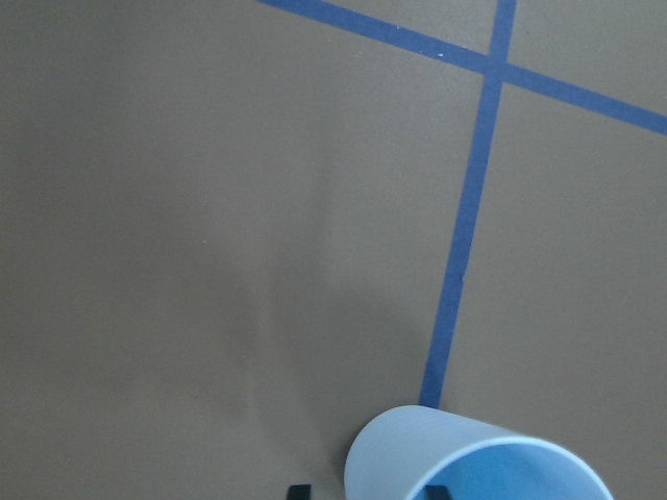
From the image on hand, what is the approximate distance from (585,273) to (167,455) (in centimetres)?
21.0

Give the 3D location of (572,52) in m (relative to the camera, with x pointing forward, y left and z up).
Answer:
(0.245, -0.121, 0.101)

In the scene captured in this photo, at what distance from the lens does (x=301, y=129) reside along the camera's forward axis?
216 millimetres

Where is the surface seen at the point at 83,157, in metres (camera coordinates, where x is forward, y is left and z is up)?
(0.198, 0.102, 0.039)

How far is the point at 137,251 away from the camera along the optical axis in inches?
7.88

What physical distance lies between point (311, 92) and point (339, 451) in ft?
0.525

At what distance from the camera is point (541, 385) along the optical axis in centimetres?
23.2

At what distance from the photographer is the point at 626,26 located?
0.252 meters

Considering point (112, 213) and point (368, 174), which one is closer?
point (112, 213)

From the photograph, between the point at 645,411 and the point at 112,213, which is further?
the point at 645,411

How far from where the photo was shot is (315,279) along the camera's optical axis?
214 mm

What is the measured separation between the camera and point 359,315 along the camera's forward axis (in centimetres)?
21.7

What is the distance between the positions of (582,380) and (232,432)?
16.8cm

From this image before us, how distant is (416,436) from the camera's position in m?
0.174

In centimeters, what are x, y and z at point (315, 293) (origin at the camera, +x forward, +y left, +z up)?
(21.3, 0.8, -1.8)

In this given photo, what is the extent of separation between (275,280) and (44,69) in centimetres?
12.8

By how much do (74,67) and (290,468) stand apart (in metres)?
0.191

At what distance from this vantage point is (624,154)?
248mm

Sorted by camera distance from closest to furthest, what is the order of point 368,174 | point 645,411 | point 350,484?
point 350,484 < point 368,174 < point 645,411

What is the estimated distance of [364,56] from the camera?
223 millimetres

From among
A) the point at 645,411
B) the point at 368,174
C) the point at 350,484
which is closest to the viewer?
the point at 350,484

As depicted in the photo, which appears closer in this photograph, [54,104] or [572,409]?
[54,104]

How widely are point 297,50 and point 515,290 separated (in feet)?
0.495
